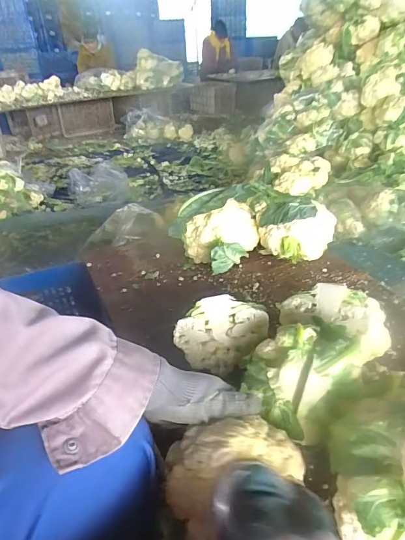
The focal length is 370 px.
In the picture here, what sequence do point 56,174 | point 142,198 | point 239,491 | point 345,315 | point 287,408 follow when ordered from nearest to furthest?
point 239,491, point 287,408, point 345,315, point 142,198, point 56,174

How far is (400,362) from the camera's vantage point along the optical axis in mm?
566

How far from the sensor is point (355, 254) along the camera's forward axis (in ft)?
4.603

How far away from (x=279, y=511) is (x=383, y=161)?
1.498 meters

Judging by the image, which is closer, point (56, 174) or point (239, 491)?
point (239, 491)

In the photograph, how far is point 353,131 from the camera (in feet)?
5.402

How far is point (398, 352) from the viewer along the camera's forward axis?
1.904 feet

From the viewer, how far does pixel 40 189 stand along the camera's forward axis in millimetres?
2074

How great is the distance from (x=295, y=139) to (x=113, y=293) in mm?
1301

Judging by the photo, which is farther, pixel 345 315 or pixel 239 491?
pixel 345 315

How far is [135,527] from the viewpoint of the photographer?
337 millimetres

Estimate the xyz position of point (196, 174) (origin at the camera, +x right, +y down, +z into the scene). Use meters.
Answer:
(-0.034, -0.582, 2.264)

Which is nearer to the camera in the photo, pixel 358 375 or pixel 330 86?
pixel 358 375

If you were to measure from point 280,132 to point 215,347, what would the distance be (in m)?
1.519

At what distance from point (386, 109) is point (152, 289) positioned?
4.379ft

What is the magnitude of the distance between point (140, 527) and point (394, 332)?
1.583 feet

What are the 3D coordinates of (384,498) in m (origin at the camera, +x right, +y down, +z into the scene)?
(0.151, 0.190, 0.309)

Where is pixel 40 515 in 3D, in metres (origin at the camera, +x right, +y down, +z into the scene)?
(-0.131, 0.199, 0.302)

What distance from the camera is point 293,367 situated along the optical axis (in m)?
0.433

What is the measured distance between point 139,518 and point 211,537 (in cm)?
6.7

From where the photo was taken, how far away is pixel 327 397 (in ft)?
1.396

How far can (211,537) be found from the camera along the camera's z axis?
0.330m

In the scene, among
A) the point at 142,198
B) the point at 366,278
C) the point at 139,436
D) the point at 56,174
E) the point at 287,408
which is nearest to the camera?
the point at 139,436
